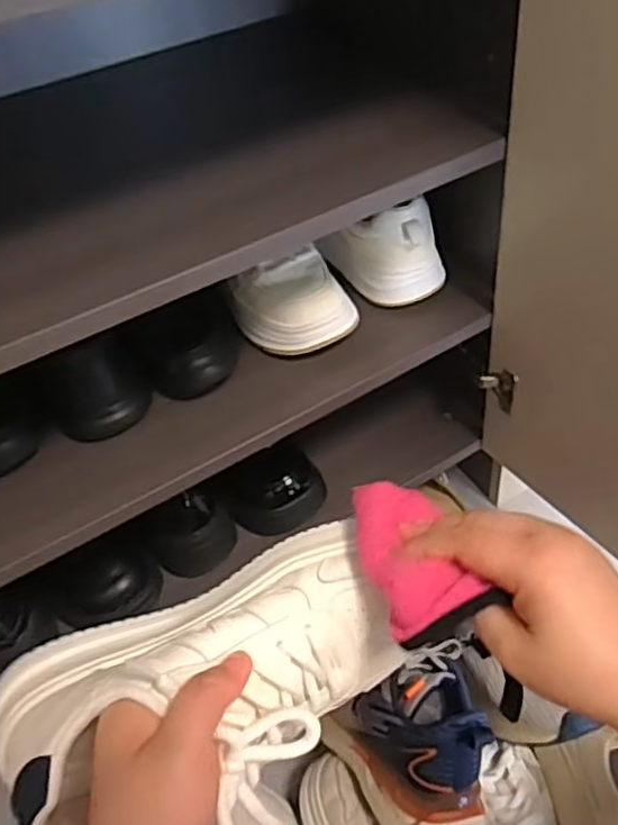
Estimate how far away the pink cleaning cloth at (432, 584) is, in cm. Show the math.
Edges: (366, 484), (455, 636)
Real span ≈ 9.3 cm
Apparent span = sqrt((455 - 366)^2 + (636 - 484)^2) = 176 px
Focal length ≈ 730 px
Distance = focal length * real span / apparent span = 730 * 9.3 / 176 = 38.6 cm
